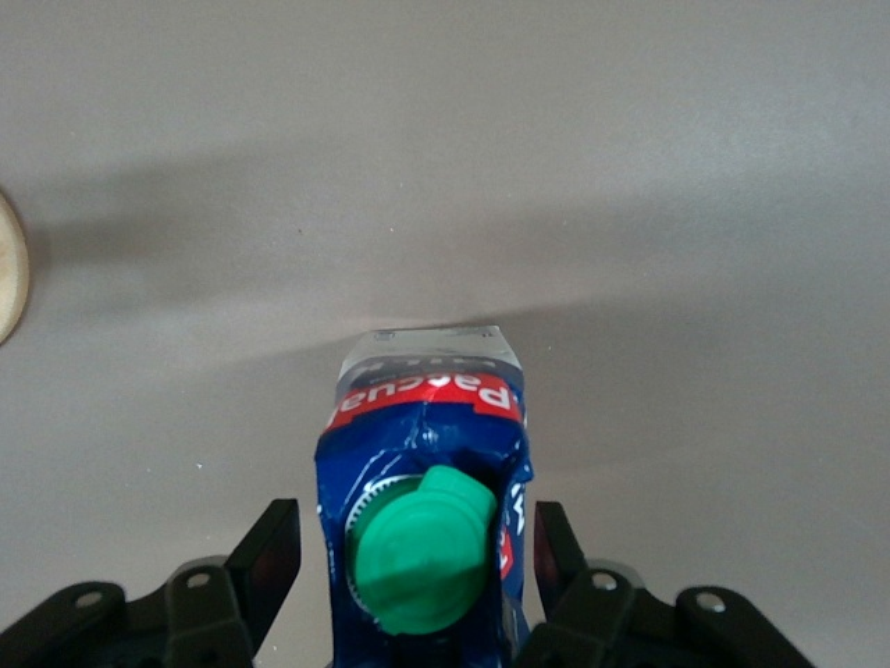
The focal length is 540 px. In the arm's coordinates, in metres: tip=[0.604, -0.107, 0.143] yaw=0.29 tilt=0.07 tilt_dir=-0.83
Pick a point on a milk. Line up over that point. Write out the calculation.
Milk: at (424, 459)
Spot straight below the gripper: (415, 543)
Gap right in the picture ~ 0.005 m
Gap up in the picture ~ 0.040 m
Picture right, in the arm's axes = (cos(yaw), sin(yaw)) = (cos(0.29), sin(0.29)) = (0.958, 0.286)
Picture up, in the arm's axes = (-sin(yaw), cos(yaw)) = (-0.286, 0.958)
Move = gap right * picture right + gap up * picture up = 0.005 * (0.958, 0.286) + 0.040 * (-0.286, 0.958) = (-0.007, 0.040) m
Goal = tip + move = (0.604, -0.107) + (-0.007, 0.040) = (0.597, -0.067) m
Length of the move = sqrt((-0.007)**2 + 0.040**2) = 0.041 m
Already lined up (within 0.02 m)? 0.041 >= 0.02, so no
